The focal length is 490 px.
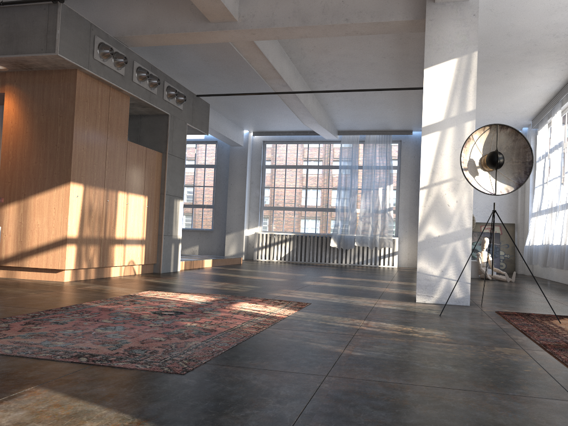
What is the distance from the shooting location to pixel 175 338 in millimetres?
3036

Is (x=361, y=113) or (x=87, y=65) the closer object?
(x=87, y=65)

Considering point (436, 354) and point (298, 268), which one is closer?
point (436, 354)

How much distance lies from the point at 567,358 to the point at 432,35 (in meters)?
4.05

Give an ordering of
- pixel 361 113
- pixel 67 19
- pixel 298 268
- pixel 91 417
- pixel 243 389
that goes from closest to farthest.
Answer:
pixel 91 417 → pixel 243 389 → pixel 67 19 → pixel 298 268 → pixel 361 113

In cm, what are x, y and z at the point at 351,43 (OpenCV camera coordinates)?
(78, -300, 819)

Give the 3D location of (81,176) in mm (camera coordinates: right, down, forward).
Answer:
(-2913, -620, 6396)

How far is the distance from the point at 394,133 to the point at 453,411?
1300cm

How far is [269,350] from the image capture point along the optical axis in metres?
2.85

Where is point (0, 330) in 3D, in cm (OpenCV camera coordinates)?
(-188, 66, 305)

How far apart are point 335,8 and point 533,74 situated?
502 cm

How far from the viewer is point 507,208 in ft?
45.3

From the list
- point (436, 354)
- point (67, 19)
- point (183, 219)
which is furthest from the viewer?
point (183, 219)

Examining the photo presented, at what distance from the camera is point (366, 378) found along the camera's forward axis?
2338mm

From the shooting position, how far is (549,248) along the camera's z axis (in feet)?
33.4

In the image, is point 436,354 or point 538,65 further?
point 538,65

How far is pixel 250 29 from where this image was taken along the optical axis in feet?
20.9

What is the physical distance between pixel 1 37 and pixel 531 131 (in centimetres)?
1185

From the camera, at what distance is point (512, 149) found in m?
5.07

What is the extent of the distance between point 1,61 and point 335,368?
600cm

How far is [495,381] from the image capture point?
7.83 ft

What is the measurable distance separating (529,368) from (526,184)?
11.7m

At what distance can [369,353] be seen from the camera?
9.43 feet
